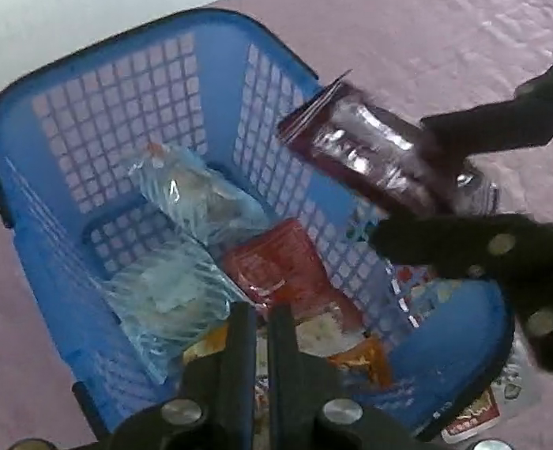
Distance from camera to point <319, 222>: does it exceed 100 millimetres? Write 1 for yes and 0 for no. 1
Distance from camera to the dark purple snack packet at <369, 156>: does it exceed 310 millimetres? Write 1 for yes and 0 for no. 0
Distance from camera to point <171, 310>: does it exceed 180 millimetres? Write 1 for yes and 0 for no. 1
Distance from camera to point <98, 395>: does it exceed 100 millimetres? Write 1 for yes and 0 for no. 1
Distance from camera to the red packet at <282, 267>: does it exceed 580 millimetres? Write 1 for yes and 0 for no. 0
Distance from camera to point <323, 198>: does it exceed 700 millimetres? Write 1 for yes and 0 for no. 0
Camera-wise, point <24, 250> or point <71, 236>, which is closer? point <24, 250>
